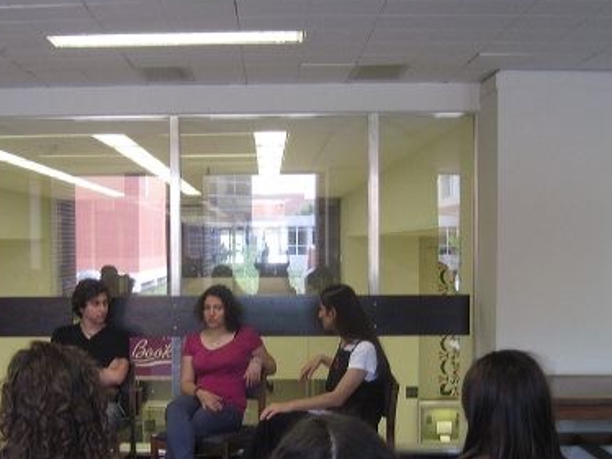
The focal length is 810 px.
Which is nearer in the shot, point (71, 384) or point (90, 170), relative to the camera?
point (71, 384)

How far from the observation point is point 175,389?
18.5ft

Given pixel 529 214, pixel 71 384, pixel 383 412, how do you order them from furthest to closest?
pixel 529 214, pixel 383 412, pixel 71 384

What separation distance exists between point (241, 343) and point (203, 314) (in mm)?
294

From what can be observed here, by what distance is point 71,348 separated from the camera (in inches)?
82.3

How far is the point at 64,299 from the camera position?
555cm

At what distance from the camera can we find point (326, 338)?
227 inches

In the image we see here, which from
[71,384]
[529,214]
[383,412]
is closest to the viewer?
[71,384]

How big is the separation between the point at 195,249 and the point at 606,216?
2.71 metres

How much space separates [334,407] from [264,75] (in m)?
2.27

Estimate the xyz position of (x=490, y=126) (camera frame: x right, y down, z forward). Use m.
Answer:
(1.19, -0.67, 5.54)

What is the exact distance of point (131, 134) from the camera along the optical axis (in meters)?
5.71

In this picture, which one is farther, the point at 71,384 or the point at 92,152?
the point at 92,152

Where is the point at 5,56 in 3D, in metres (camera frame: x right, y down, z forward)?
(-1.76, -1.02, 4.69)

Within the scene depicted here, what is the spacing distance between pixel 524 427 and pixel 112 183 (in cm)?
433

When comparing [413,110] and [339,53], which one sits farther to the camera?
[413,110]

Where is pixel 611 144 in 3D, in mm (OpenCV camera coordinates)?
(1931, -532, 5465)

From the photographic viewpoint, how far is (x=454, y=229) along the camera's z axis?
5891 millimetres

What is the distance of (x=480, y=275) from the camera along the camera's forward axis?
5.68 m

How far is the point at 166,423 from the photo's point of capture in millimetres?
4526

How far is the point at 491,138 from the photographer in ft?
18.0

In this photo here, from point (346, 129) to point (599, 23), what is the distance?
1.92m

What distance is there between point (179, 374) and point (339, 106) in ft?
7.14
